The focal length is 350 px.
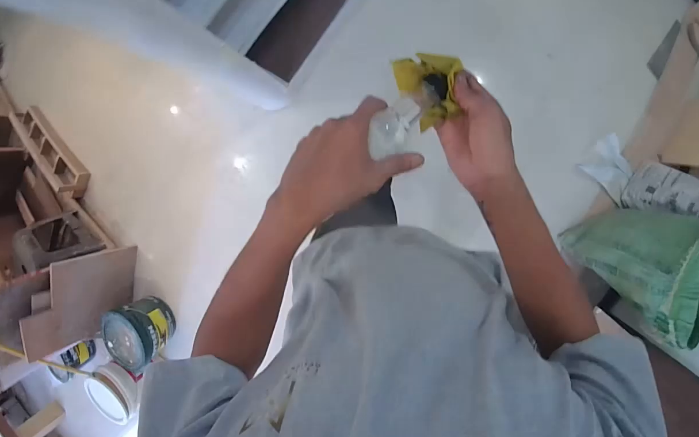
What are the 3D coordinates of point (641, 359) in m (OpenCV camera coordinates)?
(0.315, 0.157, 0.264)

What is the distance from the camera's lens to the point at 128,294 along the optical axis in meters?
1.615

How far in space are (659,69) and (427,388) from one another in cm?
184.6

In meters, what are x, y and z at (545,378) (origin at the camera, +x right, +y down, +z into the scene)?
(0.156, 0.131, 0.233)

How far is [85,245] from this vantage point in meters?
1.442

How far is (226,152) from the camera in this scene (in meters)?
1.419

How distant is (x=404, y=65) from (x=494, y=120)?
0.119 m

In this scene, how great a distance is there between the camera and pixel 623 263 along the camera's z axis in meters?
0.979

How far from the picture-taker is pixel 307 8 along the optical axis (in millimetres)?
1084

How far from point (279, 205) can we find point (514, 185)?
242 millimetres

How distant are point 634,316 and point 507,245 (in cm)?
112.7

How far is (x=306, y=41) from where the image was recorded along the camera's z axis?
1210mm

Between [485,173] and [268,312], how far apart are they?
274mm

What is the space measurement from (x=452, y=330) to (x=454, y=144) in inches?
8.10

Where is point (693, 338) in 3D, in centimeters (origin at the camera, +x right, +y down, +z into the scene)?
(103.5, 37.1, 63.4)

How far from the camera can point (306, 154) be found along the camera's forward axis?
1.129ft

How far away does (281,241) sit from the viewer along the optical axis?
0.329m

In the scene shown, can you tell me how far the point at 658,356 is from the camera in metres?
0.777
